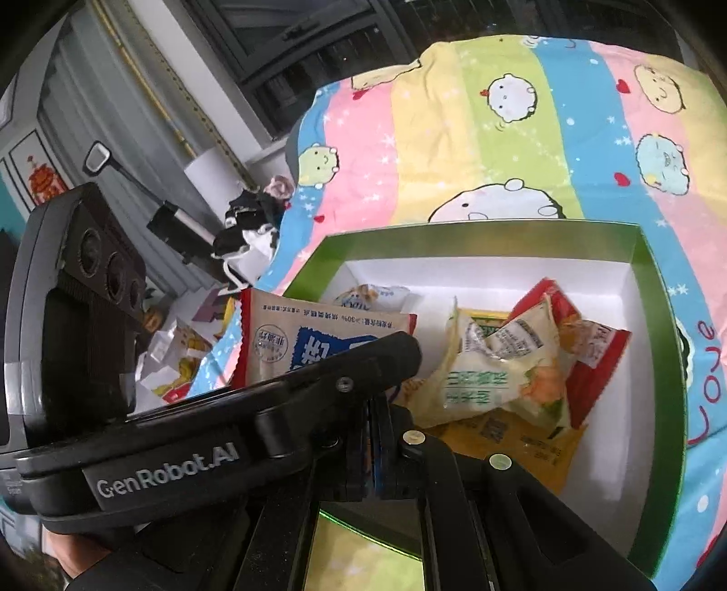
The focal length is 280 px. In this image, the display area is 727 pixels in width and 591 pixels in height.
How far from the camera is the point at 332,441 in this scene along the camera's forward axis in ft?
0.241

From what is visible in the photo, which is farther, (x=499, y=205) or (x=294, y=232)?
(x=294, y=232)

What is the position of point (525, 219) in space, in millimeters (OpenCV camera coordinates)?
(111, -63, 160)

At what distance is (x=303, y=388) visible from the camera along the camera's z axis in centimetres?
6.5

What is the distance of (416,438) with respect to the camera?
0.245 ft

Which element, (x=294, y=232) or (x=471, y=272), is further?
(x=294, y=232)

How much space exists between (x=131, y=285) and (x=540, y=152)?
1.425 feet

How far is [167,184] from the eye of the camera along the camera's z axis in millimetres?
1065

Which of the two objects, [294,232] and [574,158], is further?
[294,232]

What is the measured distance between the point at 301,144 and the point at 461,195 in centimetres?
29.3

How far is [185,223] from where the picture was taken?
3.268 ft

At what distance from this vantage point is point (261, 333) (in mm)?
119

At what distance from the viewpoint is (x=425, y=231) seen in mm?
209

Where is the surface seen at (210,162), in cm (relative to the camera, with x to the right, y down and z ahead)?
(-51.9, -51.4, 76.9)

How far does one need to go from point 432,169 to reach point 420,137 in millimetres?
54

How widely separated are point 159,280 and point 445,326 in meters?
2.321

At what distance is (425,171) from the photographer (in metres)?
0.351

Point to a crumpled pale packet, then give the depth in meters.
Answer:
(500,368), 0.119 meters
